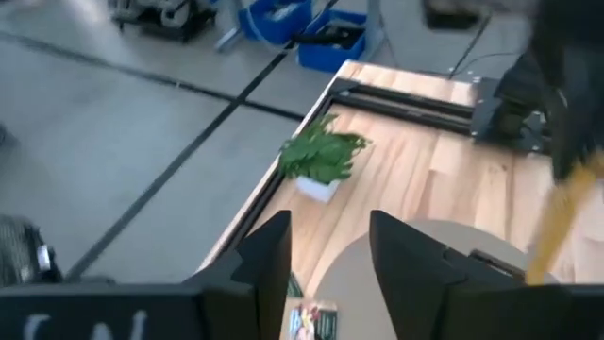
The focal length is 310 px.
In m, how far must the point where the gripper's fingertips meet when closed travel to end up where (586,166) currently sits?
0.117

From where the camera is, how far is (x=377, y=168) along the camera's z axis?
59.4cm

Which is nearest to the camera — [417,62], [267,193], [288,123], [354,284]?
[354,284]

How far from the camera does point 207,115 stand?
2.095m

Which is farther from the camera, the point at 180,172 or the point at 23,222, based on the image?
the point at 180,172

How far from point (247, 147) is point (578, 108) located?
1796mm

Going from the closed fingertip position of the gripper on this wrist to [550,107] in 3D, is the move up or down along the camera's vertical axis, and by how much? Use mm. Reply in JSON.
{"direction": "up", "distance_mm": 51}

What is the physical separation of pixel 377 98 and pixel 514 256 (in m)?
0.418

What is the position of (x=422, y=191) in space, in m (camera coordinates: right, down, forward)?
(0.214, 0.034, 0.553)

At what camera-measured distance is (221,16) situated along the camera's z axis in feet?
10.055

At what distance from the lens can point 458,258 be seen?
7.0 cm

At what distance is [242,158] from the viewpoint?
5.948 ft

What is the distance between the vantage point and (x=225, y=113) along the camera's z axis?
2.089 m

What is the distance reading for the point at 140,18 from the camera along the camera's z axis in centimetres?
284.3

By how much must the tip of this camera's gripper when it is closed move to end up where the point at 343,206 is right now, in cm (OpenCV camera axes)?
(5.9, 4.1, 43.6)

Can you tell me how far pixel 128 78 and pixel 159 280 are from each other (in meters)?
1.834

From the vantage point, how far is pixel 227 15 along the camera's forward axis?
3.064 metres

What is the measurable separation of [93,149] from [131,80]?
2.526 ft

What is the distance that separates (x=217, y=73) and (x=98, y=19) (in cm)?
188.8

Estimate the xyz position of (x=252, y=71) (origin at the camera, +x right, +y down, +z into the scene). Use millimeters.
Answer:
(-410, -799, 2405)

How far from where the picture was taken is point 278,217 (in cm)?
9.9

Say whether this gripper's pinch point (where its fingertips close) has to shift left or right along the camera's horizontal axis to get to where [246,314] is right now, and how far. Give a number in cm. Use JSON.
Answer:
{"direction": "left", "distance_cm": 2.0}

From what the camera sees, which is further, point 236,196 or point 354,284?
point 236,196

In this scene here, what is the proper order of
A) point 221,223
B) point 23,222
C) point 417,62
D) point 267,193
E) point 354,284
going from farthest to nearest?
point 417,62
point 221,223
point 23,222
point 267,193
point 354,284

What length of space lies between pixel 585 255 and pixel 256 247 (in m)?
0.590

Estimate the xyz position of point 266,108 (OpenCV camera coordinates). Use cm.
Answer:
(-26.0, -44.3, 209.9)
